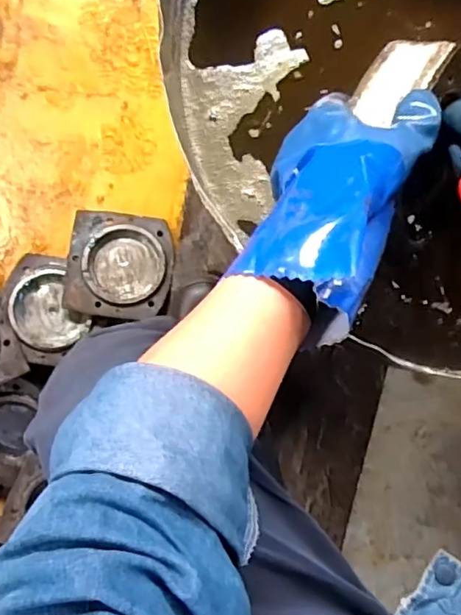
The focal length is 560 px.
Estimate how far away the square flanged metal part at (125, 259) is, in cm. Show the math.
Edge pixels: (66, 265), (172, 265)
Actual size ≈ 15.8 cm
Size in the image = 172 - 66 = 106 px
Depth = focal length · actual size / size in the image = 560 · 15.8 / 106 = 83.5 cm
